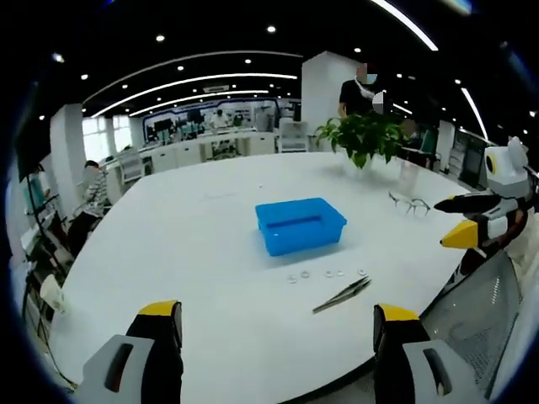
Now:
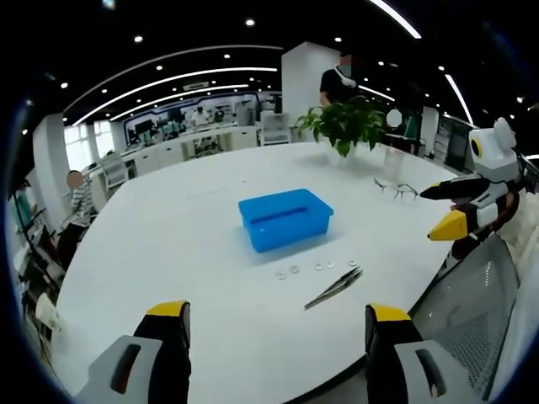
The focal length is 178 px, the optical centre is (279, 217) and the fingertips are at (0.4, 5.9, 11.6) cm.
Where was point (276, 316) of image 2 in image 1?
[285, 318]
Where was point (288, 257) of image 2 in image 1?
[300, 263]
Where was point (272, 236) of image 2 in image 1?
[286, 241]
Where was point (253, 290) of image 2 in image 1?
[264, 292]
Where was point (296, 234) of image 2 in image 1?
[309, 241]
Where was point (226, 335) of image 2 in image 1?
[233, 333]
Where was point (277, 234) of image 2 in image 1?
[291, 240]
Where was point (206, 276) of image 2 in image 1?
[218, 276]
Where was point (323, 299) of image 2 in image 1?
[332, 304]
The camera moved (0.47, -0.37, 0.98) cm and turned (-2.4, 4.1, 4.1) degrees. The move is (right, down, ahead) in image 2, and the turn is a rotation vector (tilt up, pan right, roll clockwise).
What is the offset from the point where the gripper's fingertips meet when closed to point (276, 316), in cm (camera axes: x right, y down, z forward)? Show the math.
Same point in image 1: (285, 318)
Lens distortion: too large to triangulate
Depth by eye ≈ 21.6 cm
Right of the camera ≈ -0.4 cm
Down from the camera ≈ 13.5 cm
From the fingertips = (right, down, depth) - fingertips = (-0.4, 13.5, 21.6) - (0.4, 5.9, 11.6) = (-0.8, 7.6, 10.0) cm
Between the fingers? no
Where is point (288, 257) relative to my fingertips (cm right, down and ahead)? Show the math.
Same point in image 1: (300, 263)
Lens distortion: small
Without the rotation = (300, 263) rotated by (2.4, -4.1, -4.1) degrees = (290, 254)
Parallax in y = 254 - 257 = -3 px, too small to triangulate
Depth by eye ≈ 31.0 cm
Right of the camera = (x - centre x) · depth / focal length = (288 - 279) · 31.0 / 178 = 1.6 cm
Down from the camera = (y - centre y) · depth / focal length = (257 - 217) · 31.0 / 178 = 7.0 cm
From the fingertips = (right, down, depth) - fingertips = (1.6, 7.0, 31.0) - (0.4, 5.9, 11.6) = (1.2, 1.1, 19.4) cm
Between the fingers? no
